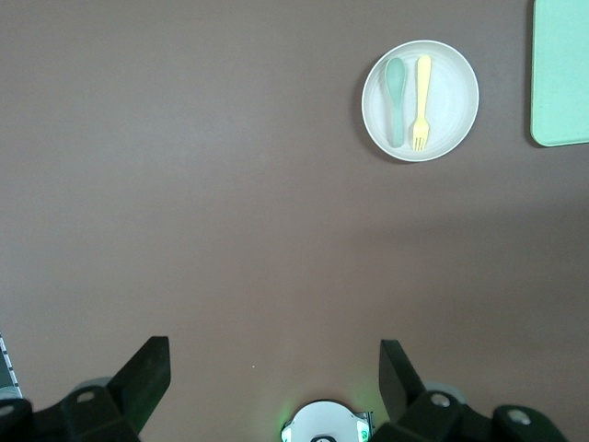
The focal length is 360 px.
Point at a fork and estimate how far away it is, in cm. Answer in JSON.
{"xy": [424, 63], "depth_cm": 60.8}
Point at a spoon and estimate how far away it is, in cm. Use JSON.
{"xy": [396, 66], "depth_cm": 60.4}
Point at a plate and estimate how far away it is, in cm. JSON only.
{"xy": [453, 96], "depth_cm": 62.3}
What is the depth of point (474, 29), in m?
0.604
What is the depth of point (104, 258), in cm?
70.6
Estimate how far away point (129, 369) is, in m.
0.121
